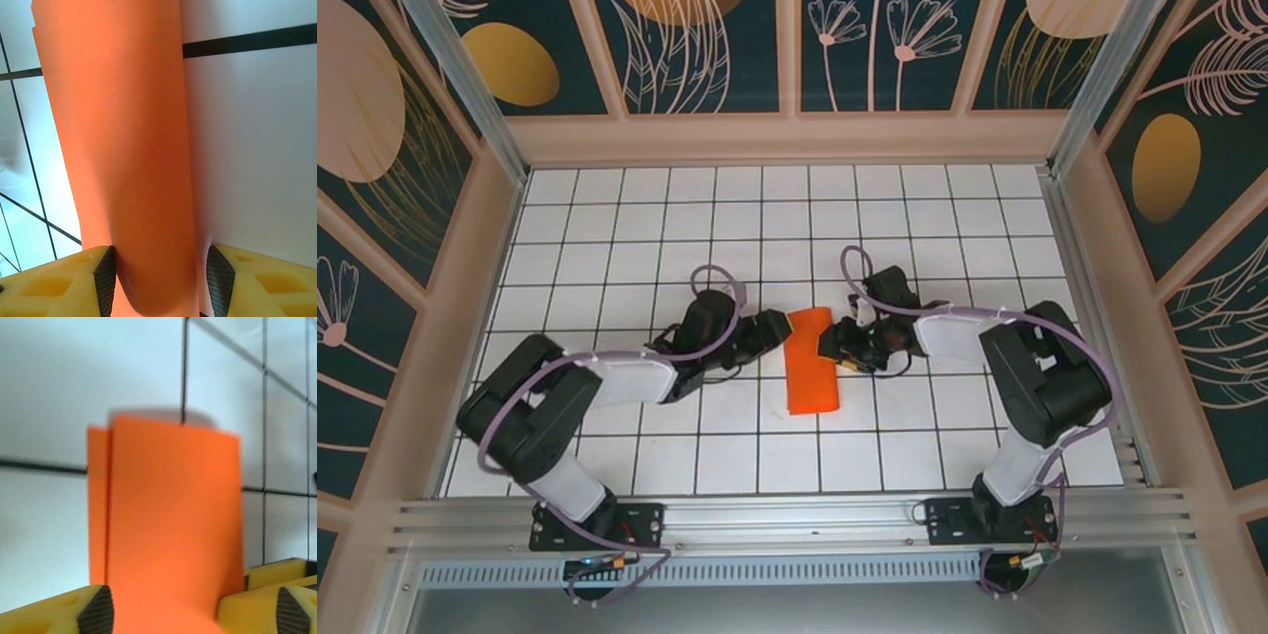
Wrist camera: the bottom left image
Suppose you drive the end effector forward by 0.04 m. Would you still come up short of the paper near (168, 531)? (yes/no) Yes
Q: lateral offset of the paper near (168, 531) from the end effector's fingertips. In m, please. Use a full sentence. Measured sideways from the fingers, the position of the paper near (168, 531) is 0.012 m left.
